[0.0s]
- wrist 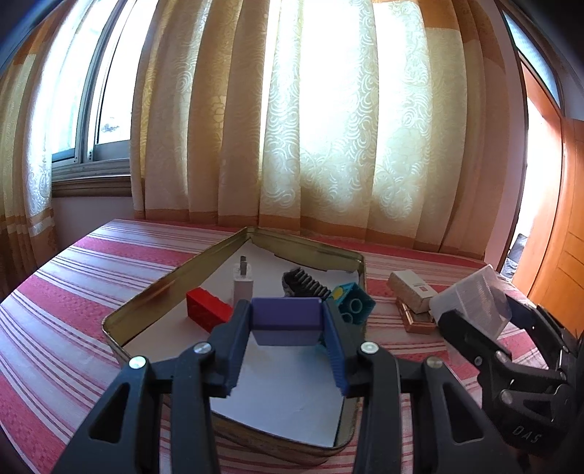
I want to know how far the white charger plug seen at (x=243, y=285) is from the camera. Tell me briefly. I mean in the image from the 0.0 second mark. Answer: 8.7 inches.
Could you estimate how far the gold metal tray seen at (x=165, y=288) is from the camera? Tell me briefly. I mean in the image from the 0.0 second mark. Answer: Close to 7.9 inches.
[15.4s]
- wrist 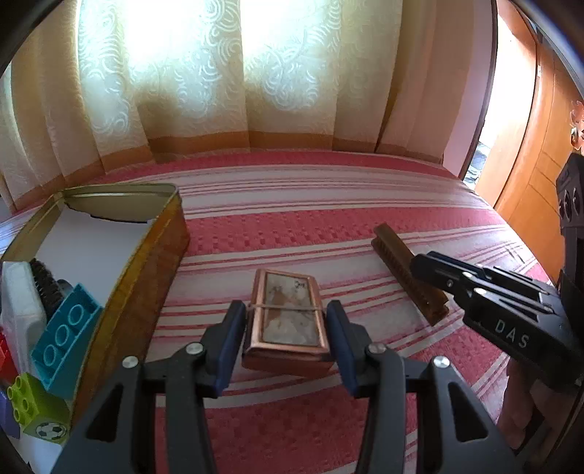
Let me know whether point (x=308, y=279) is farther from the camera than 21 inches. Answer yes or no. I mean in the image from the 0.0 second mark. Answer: no
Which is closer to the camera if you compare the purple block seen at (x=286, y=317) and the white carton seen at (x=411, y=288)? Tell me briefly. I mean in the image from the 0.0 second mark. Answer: Closer: the purple block
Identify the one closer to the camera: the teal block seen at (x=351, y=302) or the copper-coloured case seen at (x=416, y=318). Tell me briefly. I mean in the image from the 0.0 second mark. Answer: Closer: the teal block
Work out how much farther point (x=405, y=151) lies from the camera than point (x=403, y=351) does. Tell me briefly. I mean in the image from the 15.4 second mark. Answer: By about 11.4 inches.
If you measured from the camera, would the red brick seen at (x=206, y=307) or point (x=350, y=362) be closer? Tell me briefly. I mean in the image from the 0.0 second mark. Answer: The nearer one is point (x=350, y=362).
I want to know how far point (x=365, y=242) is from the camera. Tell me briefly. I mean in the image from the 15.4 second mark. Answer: I'd estimate 8.3 inches.
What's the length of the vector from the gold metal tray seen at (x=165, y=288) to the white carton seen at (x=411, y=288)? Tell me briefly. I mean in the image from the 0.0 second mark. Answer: Best guess: 11.8 inches.
